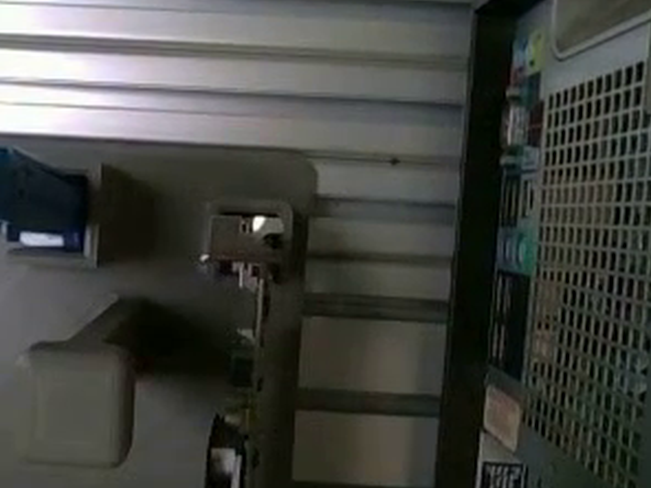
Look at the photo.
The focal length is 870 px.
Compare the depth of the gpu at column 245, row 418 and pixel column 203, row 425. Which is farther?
pixel column 203, row 425

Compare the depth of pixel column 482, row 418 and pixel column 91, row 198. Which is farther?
pixel column 482, row 418

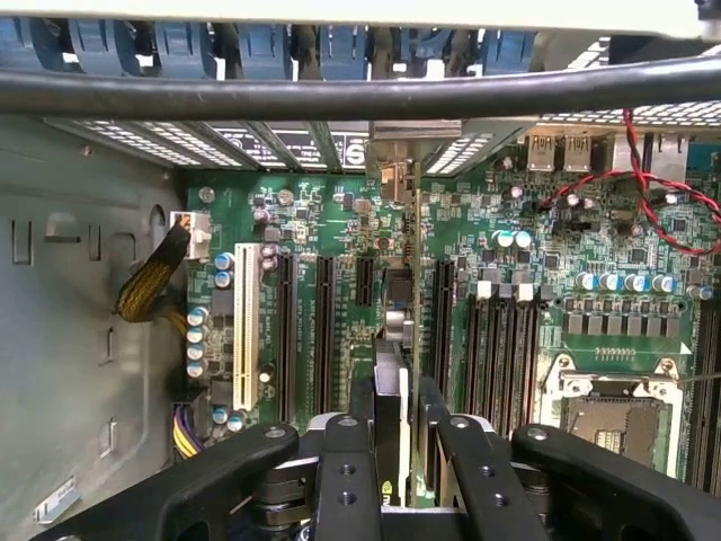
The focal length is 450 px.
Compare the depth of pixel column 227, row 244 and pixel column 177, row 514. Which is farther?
pixel column 227, row 244

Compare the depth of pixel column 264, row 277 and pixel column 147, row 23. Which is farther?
pixel column 264, row 277

